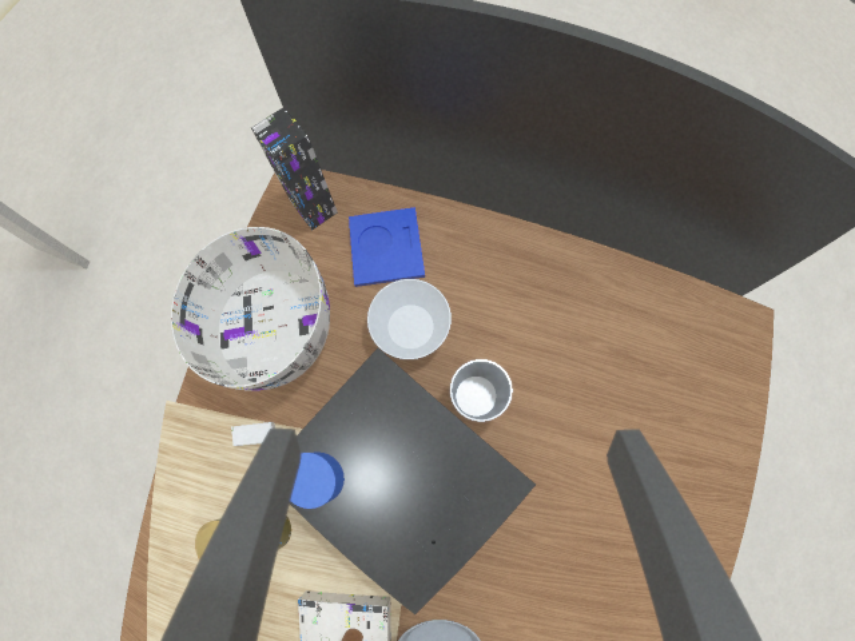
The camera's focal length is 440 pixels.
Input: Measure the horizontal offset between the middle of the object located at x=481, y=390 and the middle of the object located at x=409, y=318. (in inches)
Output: Approx. 4 inches.
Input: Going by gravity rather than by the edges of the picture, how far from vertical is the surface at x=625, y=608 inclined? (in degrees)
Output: Approx. 90°.
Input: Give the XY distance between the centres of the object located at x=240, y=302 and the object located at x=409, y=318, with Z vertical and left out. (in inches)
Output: Approx. 7 inches.
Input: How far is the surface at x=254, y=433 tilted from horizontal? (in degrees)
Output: Approx. 0°.
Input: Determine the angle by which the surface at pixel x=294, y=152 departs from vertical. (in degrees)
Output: Approx. 1°.
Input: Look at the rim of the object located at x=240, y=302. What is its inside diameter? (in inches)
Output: Approx. 7 inches.
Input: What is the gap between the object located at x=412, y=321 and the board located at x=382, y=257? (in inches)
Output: Approx. 1 inch.
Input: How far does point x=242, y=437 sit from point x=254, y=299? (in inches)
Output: Approx. 7 inches.
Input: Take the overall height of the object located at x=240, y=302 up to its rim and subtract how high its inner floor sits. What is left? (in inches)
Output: Approx. 3 inches.
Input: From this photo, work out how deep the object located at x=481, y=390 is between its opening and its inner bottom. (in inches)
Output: Approx. 2 inches.
